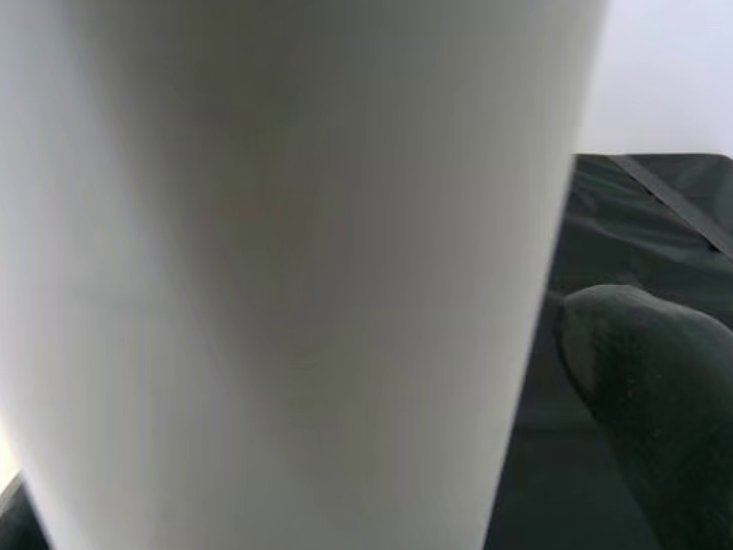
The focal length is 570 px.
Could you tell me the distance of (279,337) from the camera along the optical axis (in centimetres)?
6.9

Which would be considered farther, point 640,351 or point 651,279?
point 651,279

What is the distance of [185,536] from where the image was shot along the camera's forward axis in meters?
0.07

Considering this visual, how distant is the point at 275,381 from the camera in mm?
70

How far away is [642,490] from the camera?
0.07m

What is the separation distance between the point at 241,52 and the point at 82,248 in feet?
0.10

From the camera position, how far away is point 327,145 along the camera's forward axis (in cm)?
7.0

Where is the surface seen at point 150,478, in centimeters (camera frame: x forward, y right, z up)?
(6.8, -2.6, -2.5)

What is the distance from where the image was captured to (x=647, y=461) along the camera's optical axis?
0.07 metres

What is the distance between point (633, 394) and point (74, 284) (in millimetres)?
71

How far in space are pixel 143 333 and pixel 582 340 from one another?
0.06 meters

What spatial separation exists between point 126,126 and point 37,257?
23 millimetres

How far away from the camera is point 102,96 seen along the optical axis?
6.3 centimetres

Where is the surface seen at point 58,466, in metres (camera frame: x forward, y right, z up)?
(0.071, -0.039, -0.024)

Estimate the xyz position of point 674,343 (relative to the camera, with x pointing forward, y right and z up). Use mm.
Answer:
(72, 38, -9)

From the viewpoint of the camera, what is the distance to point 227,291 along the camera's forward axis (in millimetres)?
64

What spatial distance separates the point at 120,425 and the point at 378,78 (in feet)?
0.19

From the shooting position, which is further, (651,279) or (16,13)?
(651,279)

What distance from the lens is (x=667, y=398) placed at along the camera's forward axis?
2.72 inches

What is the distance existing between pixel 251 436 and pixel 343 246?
28 millimetres
